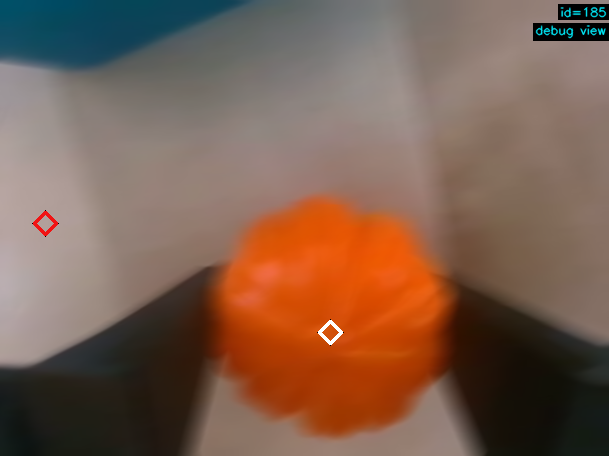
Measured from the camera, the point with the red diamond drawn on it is 0.12 meters away.
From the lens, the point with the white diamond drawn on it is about 0.08 meters away.
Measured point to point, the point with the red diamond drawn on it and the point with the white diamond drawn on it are 0.09 meters apart.
